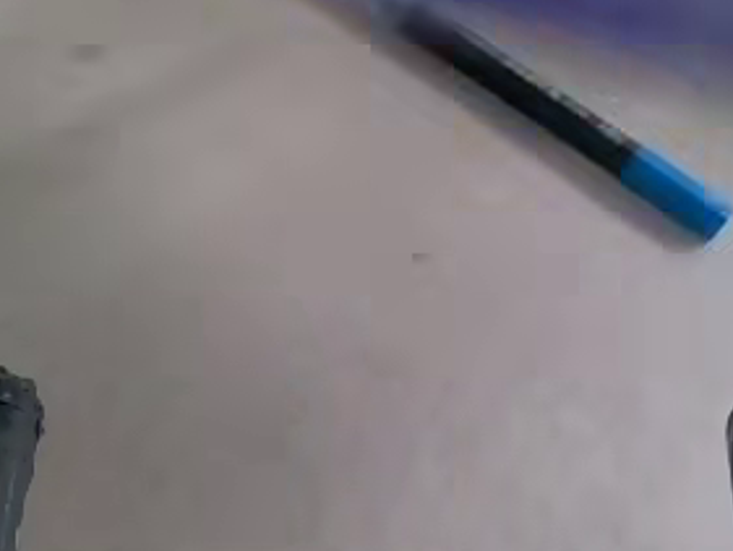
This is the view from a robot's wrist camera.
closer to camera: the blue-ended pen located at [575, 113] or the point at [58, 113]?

the point at [58, 113]

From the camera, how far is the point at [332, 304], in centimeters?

23.2 centimeters

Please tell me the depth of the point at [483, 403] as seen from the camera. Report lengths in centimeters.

22.5 centimeters

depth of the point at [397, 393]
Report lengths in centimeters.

22.0 centimeters

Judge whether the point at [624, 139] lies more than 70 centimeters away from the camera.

no

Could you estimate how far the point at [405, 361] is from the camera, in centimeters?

22.7 centimeters

